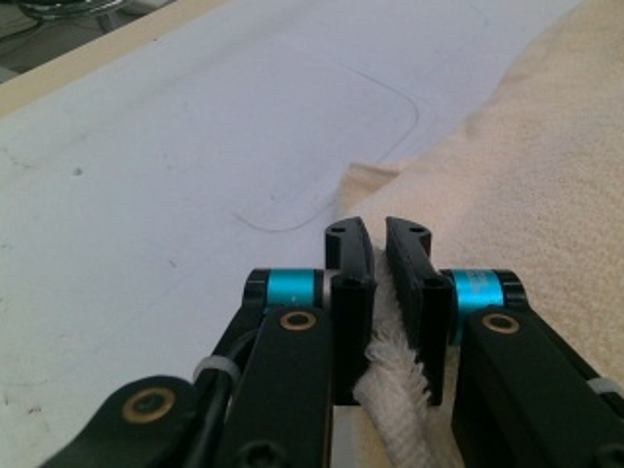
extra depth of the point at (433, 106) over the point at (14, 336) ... 7.7 centimeters
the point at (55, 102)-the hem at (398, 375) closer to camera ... The hem at (398, 375)
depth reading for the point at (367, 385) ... 8.3 centimeters
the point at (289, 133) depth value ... 27.6 centimeters
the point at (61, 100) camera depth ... 31.5 centimeters
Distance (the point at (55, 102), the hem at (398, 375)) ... 33.3 centimeters
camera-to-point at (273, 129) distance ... 28.0 centimeters
